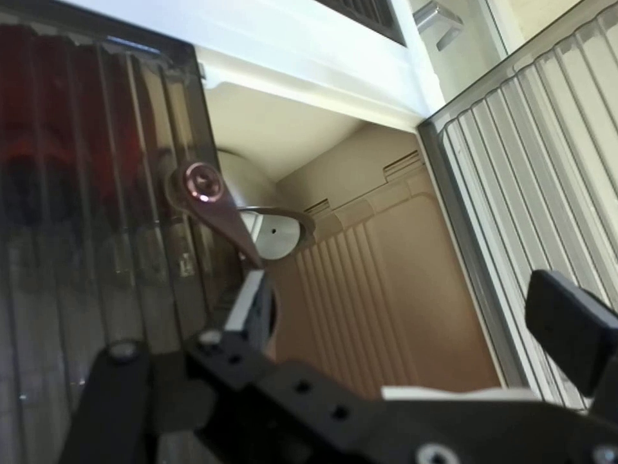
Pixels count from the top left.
Looking through the camera, point [434, 142] is about 33.8 cm away.
The z-distance from the camera to point [103, 220] is 15.8 cm.
Depth comparison of point [206, 150] and point [33, 397]: the farther is point [206, 150].
The estimated distance from point [230, 365] to point [206, 150] is 10.8 cm.
In camera coordinates, point [230, 365] has a depth of 10.5 cm.
Relative to the camera, point [31, 55] sits at a depth of 16.0 cm.
